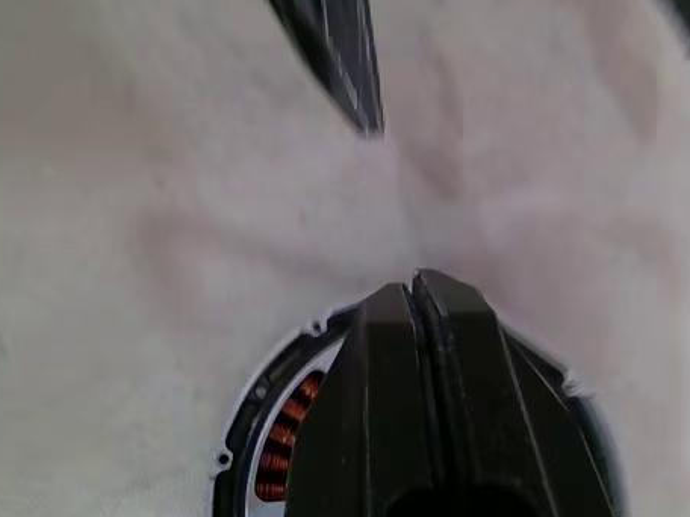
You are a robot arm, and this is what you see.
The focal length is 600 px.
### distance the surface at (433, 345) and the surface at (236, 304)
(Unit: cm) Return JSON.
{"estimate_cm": 9.0}

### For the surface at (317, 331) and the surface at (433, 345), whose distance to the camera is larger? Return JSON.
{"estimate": "surface at (317, 331)"}

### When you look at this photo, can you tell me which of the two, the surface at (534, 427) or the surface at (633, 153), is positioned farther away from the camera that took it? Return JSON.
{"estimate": "surface at (633, 153)"}

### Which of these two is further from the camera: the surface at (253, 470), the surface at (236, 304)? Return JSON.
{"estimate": "surface at (236, 304)"}

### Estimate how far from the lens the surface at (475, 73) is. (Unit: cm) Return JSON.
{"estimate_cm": 18.7}

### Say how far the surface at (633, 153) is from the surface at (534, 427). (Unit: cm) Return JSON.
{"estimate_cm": 15.3}

